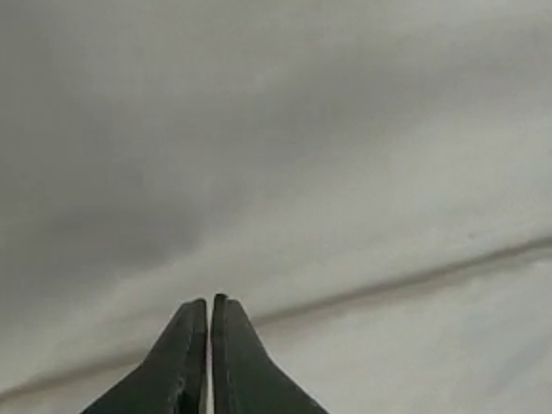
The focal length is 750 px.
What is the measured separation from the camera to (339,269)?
189 mm

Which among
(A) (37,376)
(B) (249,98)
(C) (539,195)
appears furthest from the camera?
(C) (539,195)

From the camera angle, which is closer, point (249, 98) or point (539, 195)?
point (249, 98)

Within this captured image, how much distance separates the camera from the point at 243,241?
0.174m

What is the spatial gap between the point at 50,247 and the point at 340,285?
0.074 metres

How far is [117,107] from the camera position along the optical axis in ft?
0.478

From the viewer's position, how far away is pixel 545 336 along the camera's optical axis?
9.22 inches

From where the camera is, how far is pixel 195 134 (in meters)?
0.156

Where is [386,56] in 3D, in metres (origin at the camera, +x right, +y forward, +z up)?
(0.023, 0.161, 0.032)

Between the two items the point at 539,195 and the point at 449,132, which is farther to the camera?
the point at 539,195

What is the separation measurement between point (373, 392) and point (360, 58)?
10.5 centimetres

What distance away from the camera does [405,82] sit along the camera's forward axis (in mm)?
167

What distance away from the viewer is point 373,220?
18.5cm

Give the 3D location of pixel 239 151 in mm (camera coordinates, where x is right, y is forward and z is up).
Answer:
(-8, 162, 12)

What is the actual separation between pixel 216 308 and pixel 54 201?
43 millimetres

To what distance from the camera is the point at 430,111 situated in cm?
17.4

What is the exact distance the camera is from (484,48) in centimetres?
16.9

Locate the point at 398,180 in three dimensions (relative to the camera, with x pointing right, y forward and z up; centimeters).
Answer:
(2.9, 18.2, 0.6)

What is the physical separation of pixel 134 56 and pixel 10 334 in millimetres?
72

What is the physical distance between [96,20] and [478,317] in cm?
13.9

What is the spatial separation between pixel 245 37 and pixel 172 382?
0.076 m

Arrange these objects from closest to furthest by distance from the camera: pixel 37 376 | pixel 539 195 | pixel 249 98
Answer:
1. pixel 249 98
2. pixel 37 376
3. pixel 539 195
